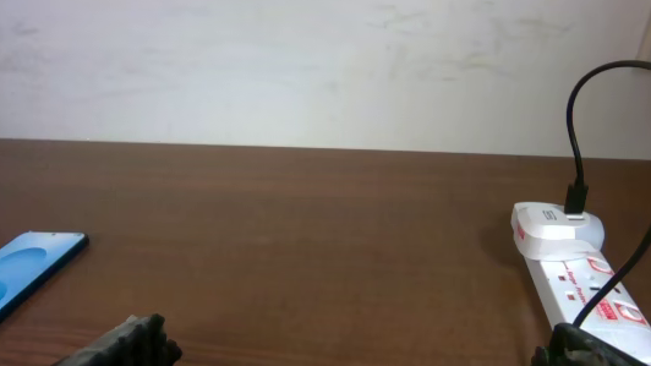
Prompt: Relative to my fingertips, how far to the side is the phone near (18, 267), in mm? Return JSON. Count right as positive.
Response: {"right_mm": -321}

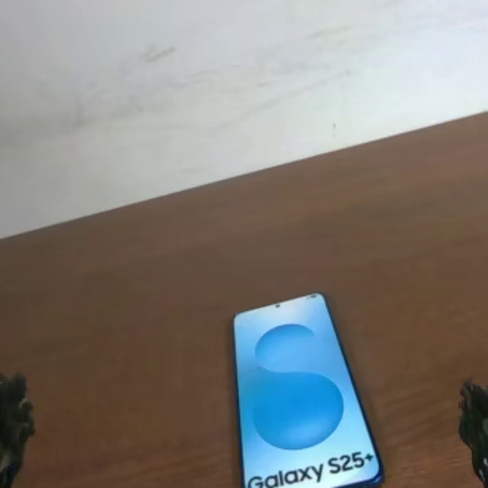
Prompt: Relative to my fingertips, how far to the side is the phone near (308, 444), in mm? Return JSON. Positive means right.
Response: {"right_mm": 30}

